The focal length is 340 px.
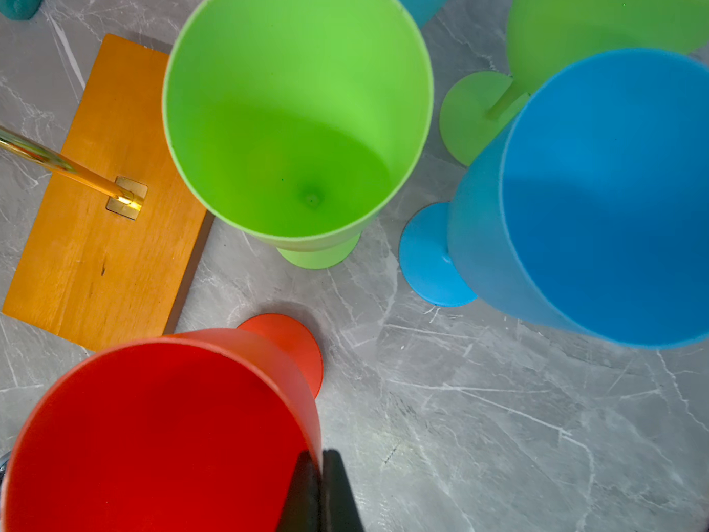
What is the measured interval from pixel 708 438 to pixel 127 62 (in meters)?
0.51

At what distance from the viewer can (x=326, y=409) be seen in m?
0.26

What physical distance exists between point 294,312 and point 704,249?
0.707ft

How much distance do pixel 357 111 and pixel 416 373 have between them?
183 millimetres

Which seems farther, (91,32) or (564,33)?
(91,32)

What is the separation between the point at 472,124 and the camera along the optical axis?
281 millimetres

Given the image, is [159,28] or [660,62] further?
[159,28]

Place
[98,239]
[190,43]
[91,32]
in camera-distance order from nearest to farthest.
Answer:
1. [190,43]
2. [98,239]
3. [91,32]

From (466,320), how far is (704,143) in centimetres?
16.7

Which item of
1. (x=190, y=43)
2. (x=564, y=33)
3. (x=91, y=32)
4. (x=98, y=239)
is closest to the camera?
(x=190, y=43)

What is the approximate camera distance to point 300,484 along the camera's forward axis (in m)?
0.08

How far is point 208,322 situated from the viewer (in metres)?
0.26

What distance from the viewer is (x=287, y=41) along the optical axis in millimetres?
133

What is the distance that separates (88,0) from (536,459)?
0.49 m

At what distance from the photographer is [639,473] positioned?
0.27 meters

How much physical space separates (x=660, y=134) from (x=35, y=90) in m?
0.40

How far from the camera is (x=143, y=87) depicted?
9.68 inches

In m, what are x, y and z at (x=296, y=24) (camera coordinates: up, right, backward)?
(0.083, -0.022, -0.126)

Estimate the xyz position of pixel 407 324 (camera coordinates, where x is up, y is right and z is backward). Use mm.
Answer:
(-42, 39, -269)

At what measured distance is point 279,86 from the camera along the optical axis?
0.15 m

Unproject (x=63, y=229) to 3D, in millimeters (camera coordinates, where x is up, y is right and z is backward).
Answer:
(25, -216, -234)

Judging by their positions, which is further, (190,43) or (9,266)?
(9,266)

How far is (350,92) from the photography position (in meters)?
0.16
